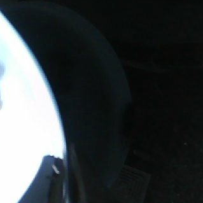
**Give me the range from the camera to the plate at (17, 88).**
5.6 in

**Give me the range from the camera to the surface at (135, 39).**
6.5 in

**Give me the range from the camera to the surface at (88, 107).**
6.5 in

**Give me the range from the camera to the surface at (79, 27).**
6.5 in

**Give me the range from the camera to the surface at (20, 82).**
5.4 in

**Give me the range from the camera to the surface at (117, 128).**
6.6 in

